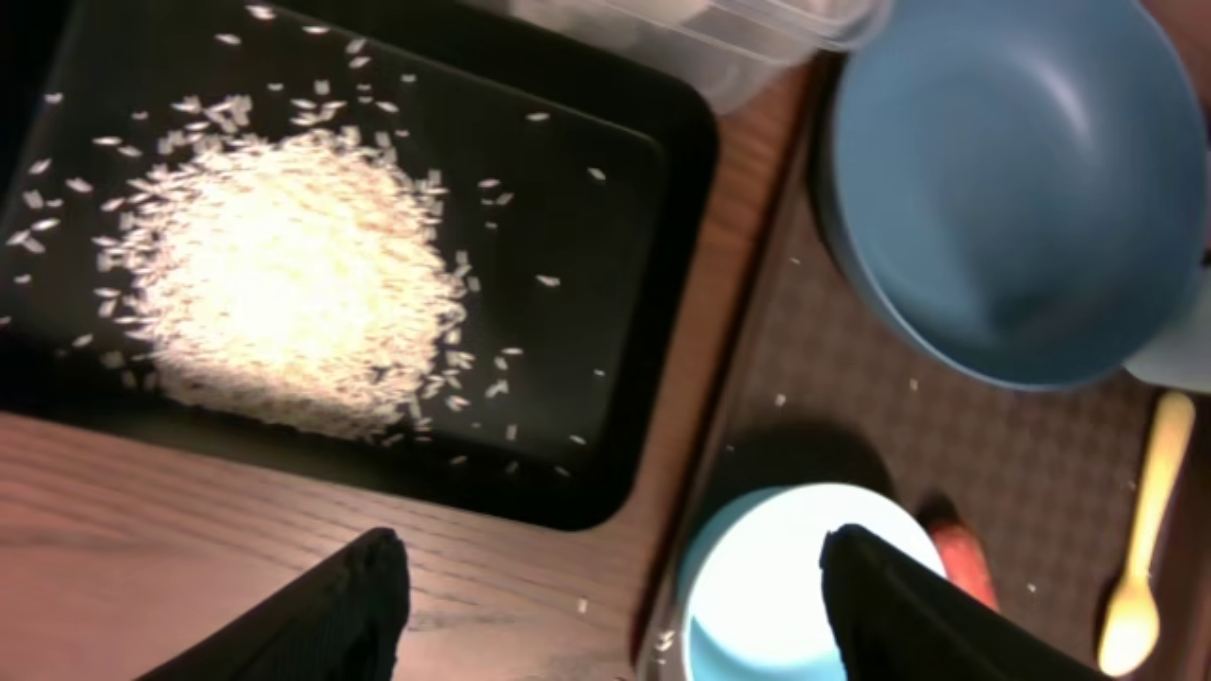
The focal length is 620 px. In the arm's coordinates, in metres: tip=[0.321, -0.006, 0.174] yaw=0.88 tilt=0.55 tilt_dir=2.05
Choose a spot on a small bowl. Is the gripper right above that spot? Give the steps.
Small bowl: pixel (754, 632)
Going straight down, the gripper lands at: (514, 434)
Error right in the picture ~ 0.114 m
Error up in the picture ~ -0.098 m
Picture right, in the arm's axes = (cos(yaw), sin(yaw)) = (cos(0.88), sin(0.88)) = (0.637, 0.771)
Picture up, in the arm's axes = (-sin(yaw), cos(yaw)) = (-0.771, 0.637)
Move = error right * picture right + error up * picture up = 0.114 * (0.637, 0.771) + (-0.098) * (-0.771, 0.637) = (0.148, 0.025) m
New position = tip + move = (0.321, -0.006) + (0.148, 0.025) = (0.469, 0.019) m
Distance to move = sqrt(0.148**2 + 0.025**2) = 0.150 m
Lined up (within 0.02 m)? 0.150 >= 0.02, so no
